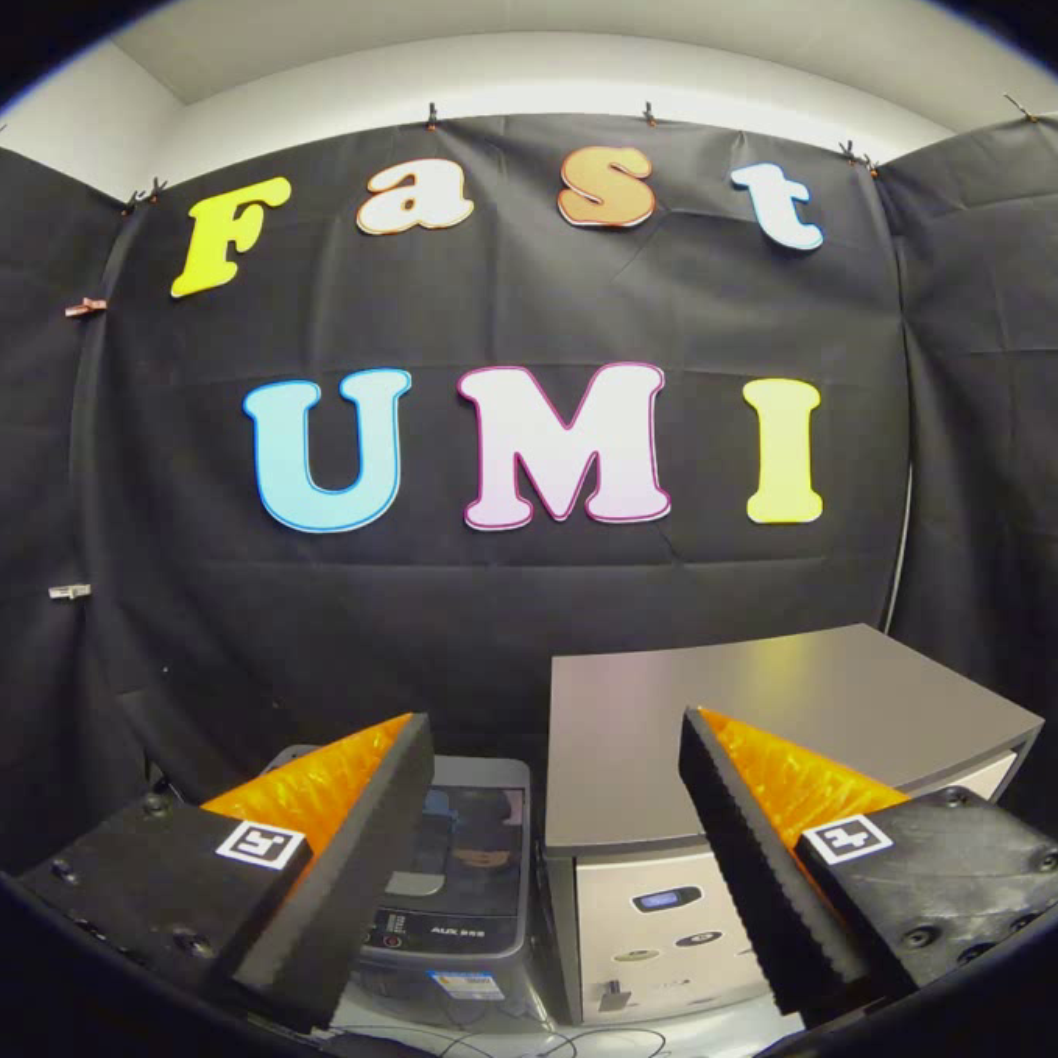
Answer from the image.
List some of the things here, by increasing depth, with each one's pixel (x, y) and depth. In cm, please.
yellow letter: [236, 217], 74.9 cm
yellow letter: [427, 193], 77.9 cm
blue letter: [773, 197], 78.4 cm
yellow letter: [606, 189], 78.7 cm
blue letter: [279, 410], 80.3 cm
black curtain: [561, 248], 80.8 cm
pink letter: [613, 426], 84.9 cm
yellow letter: [784, 494], 87.0 cm

